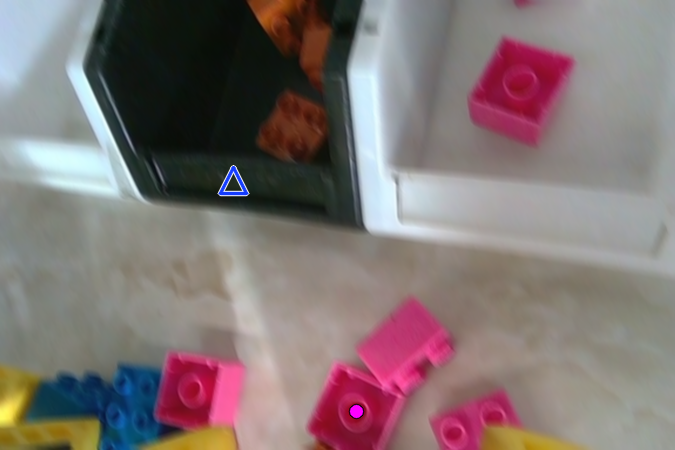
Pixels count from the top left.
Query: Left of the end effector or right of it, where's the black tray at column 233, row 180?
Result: left
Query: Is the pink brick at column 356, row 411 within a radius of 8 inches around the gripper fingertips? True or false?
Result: True
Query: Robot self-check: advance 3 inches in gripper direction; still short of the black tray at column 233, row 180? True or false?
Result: True
